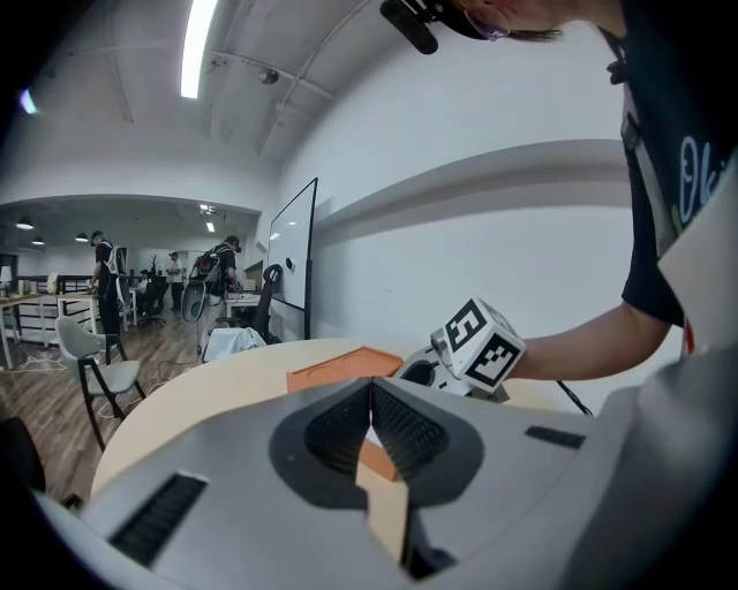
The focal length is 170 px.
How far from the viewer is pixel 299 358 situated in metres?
0.560

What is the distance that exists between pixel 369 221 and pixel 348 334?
791 millimetres

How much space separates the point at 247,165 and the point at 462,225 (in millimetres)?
3295

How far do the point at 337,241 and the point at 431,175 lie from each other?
2.948 feet

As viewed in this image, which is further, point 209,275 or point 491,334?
point 209,275

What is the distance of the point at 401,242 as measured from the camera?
2.934 ft

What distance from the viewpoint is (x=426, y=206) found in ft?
2.568

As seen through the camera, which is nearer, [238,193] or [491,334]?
[491,334]

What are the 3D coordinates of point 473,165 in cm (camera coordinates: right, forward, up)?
(38.5, 50.6, 48.7)

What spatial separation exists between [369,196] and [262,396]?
3.144 ft

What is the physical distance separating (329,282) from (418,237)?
0.855 m

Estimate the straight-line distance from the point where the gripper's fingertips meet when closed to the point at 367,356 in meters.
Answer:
0.358

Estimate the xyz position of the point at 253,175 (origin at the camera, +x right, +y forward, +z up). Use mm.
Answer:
(-1904, 2173, 1936)

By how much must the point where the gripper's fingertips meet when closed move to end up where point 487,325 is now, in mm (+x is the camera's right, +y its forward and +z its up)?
(101, 34, 24)

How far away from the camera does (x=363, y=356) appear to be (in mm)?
448

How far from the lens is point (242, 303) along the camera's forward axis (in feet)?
6.192

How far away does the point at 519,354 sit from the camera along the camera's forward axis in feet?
0.455

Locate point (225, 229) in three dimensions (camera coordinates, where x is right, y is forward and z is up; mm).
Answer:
(-4055, 3862, 1819)

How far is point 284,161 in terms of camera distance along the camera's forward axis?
2.366 metres

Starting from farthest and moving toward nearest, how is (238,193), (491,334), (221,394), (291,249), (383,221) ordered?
(238,193)
(291,249)
(383,221)
(221,394)
(491,334)

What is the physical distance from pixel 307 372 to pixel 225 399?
0.689 feet

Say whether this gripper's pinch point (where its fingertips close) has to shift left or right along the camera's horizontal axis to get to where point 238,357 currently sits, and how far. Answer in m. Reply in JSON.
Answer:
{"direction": "left", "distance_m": 0.455}

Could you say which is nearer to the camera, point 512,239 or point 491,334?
point 491,334

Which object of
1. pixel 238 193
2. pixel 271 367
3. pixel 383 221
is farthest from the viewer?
pixel 238 193

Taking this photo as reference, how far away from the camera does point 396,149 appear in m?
0.711

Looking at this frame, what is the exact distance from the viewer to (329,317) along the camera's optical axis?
4.671 feet

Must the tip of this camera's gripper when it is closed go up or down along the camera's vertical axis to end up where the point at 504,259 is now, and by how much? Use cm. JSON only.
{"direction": "up", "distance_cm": 18.2}
